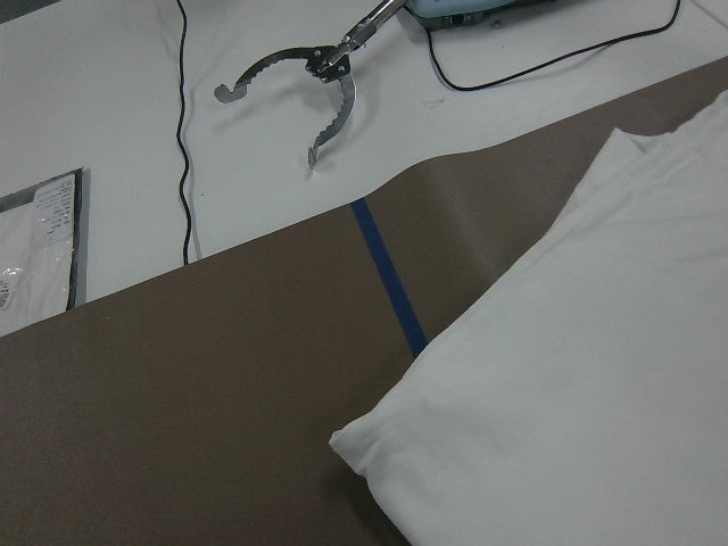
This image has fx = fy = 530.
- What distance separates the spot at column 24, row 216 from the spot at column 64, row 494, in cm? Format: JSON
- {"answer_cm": 38.9}
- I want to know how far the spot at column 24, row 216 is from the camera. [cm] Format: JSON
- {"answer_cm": 56.5}
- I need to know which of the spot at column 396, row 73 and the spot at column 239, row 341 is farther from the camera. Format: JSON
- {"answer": "spot at column 396, row 73"}
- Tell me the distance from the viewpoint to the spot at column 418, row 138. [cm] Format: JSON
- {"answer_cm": 51.8}
